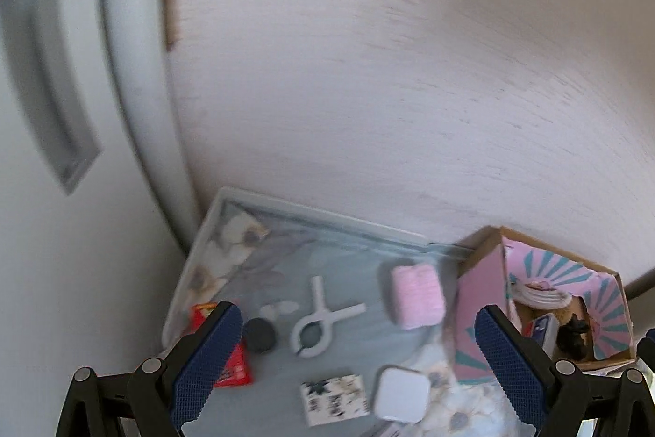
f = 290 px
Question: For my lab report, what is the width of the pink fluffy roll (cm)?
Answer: 5.9

